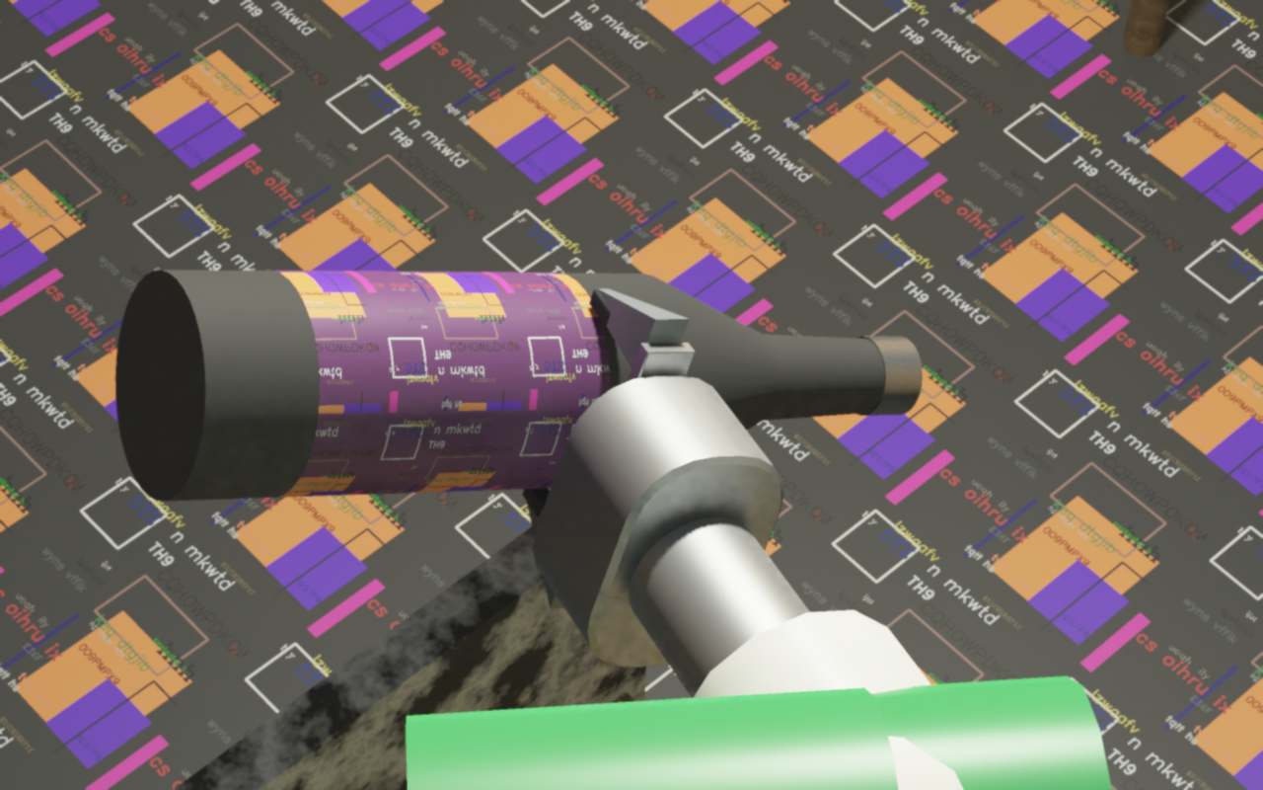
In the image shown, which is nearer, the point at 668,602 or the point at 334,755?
the point at 668,602

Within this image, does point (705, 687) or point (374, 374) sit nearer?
point (705, 687)

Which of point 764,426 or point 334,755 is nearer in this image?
point 334,755

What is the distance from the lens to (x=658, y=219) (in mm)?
2241

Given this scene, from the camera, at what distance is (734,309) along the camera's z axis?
86.27 inches

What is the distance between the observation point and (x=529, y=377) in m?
1.036

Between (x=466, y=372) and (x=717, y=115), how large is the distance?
130.2 centimetres

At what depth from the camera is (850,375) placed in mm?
1134

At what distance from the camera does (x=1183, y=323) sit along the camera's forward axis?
86.21 inches

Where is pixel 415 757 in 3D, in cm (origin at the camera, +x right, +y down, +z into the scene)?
(-5.0, 8.4, 71.1)

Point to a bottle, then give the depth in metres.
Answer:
[428, 377], 1.016 metres

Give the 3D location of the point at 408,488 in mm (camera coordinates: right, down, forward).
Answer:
(-76, 32, 1041)

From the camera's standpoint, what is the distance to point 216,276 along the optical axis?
100.4 centimetres

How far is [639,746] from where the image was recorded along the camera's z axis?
713 millimetres

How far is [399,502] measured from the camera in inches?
82.11

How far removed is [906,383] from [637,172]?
3.729 ft

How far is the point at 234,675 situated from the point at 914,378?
945 mm

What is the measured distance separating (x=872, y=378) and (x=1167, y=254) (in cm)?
113.3
